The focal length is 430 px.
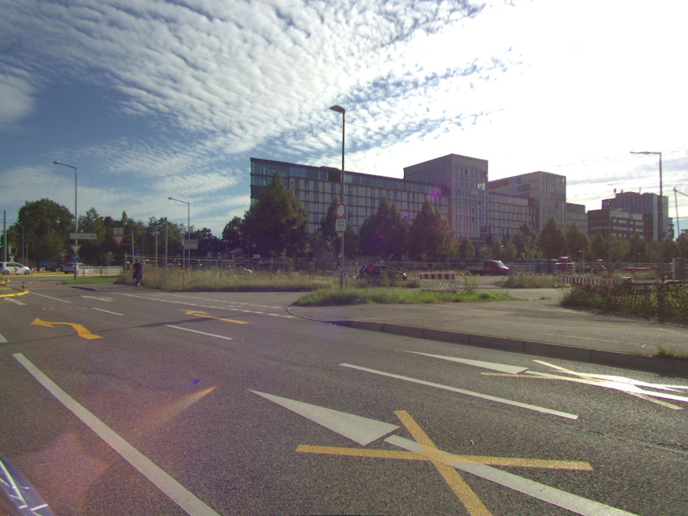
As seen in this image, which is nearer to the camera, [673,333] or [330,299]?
[673,333]

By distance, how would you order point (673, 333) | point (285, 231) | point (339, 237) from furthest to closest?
point (339, 237) > point (285, 231) > point (673, 333)

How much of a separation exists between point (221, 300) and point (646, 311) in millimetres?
15967

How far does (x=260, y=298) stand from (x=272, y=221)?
39028 mm

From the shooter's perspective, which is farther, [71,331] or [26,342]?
[71,331]

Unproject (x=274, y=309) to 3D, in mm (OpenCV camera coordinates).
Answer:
(-2428, 1761, 15078)

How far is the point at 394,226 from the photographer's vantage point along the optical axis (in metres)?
70.1

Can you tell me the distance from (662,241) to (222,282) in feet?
80.2

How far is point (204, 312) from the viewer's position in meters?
13.5

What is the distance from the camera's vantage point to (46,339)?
8.37 meters

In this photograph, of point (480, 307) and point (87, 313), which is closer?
point (87, 313)

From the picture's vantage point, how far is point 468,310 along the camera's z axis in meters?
13.0

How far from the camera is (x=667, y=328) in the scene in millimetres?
8616

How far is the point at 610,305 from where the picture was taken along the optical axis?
13.2 metres

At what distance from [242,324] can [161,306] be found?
24.0 ft

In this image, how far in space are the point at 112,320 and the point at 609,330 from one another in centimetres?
1168

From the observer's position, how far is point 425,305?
15.0m

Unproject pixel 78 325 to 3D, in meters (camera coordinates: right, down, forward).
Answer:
(-6.27, 1.56, 10.15)

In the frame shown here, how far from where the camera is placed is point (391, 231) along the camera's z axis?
69.9 meters

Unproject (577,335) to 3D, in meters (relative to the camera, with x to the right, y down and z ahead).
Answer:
(4.21, 1.35, 7.73)

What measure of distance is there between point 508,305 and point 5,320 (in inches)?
613

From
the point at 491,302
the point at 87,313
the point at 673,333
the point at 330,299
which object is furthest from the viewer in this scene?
the point at 491,302

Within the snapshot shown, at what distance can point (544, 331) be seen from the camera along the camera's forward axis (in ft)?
26.3
